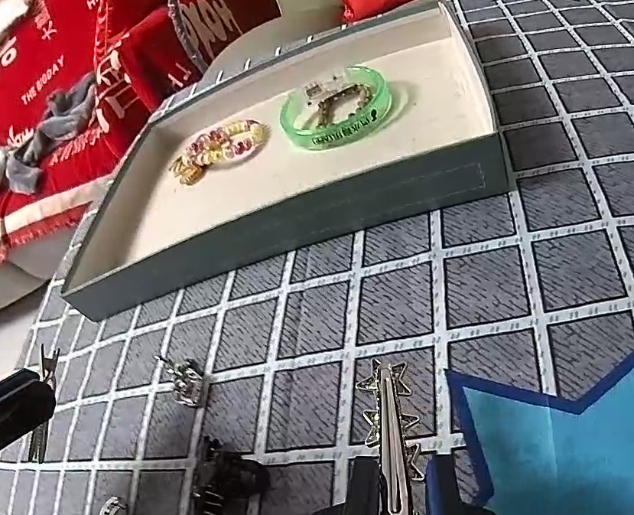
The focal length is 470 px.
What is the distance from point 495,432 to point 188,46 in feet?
2.858

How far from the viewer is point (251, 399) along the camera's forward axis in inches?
7.98

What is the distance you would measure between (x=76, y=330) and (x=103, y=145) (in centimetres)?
86.1

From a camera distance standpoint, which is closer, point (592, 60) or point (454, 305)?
point (454, 305)

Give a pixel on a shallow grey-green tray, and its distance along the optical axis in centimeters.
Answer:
(289,228), 24.0 centimeters

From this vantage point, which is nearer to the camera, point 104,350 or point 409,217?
point 409,217

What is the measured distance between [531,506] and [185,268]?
21.6cm

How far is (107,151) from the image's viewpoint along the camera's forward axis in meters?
1.044

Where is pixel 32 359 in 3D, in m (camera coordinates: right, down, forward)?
(-0.250, 0.072, 0.348)

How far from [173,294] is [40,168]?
3.927 feet

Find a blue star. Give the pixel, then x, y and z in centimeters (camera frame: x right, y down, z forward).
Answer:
(595, 474), at (8.7, 6.6, 11.7)

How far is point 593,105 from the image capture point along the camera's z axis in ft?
0.746

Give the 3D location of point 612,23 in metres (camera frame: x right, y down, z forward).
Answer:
(0.214, -0.199, 0.284)

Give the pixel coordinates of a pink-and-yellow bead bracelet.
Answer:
[224,140]

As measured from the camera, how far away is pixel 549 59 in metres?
0.276

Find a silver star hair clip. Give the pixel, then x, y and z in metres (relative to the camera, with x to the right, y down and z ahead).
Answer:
(392, 444), at (0.020, 0.050, 0.118)

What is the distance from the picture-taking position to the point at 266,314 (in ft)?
0.762

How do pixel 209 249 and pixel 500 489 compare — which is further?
pixel 209 249

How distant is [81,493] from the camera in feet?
0.728

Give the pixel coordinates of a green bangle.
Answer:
(343, 109)

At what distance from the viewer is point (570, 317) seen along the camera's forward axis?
156 mm

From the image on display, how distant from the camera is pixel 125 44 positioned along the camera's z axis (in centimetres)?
84.1
